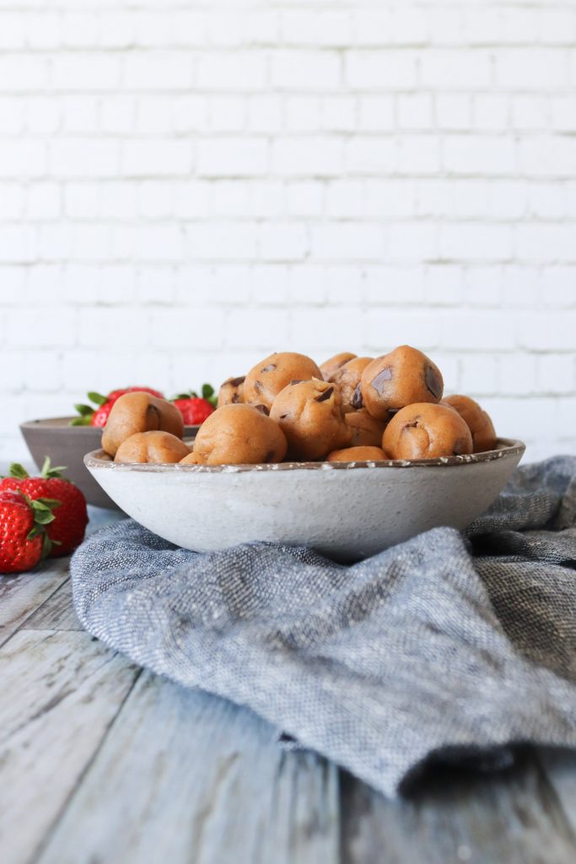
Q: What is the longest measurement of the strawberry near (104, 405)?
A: About 2 in
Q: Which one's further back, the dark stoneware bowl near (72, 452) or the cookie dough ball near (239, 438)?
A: The dark stoneware bowl
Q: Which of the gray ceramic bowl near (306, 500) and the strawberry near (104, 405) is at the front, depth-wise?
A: The gray ceramic bowl
